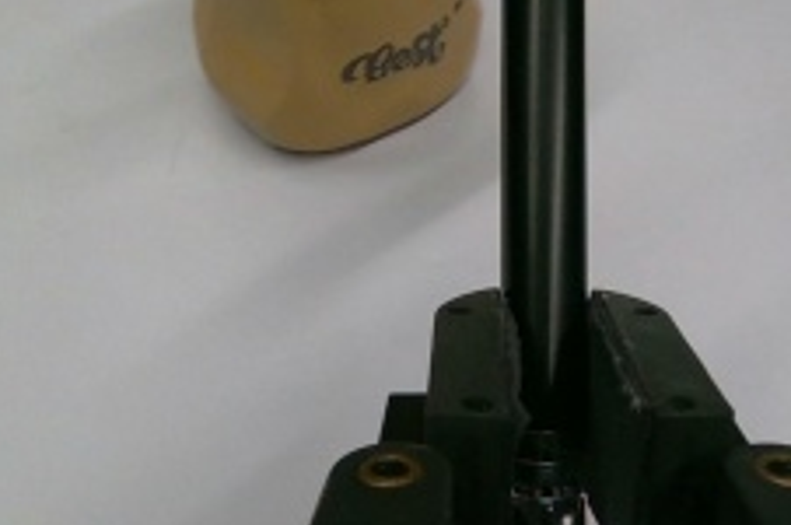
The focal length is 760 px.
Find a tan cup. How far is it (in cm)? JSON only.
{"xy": [334, 15], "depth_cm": 18.4}
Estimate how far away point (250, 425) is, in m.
0.185
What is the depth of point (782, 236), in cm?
23.1
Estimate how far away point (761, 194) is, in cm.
23.9
